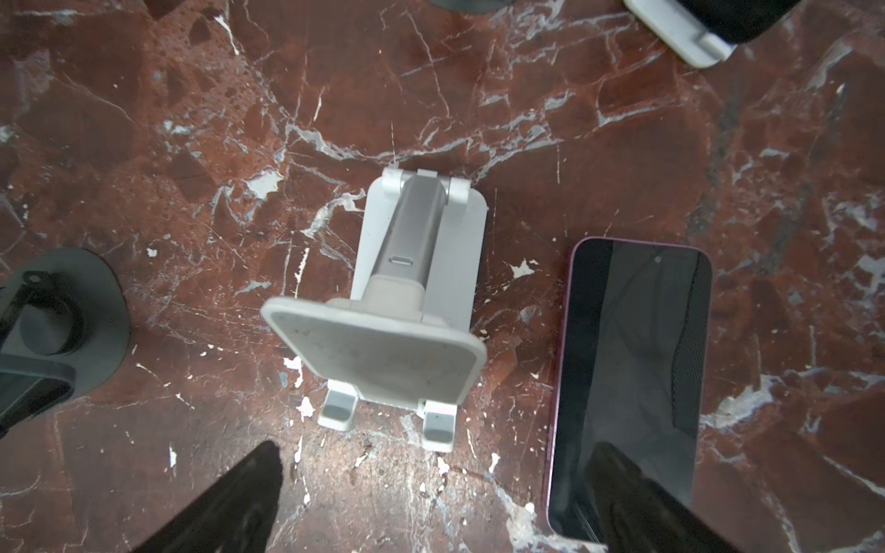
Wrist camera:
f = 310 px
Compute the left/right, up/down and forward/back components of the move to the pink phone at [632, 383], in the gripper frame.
The hand-frame displacement from the fingertips to the pink phone at [632, 383] is 106 millimetres to the right, 30 millimetres down and 58 millimetres forward.
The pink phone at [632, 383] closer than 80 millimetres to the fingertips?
No.
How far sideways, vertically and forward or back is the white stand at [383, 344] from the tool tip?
The three-part move needed to put the fingertips on the white stand at [383, 344] is 13 millimetres to the left, 30 millimetres up and 12 millimetres forward.
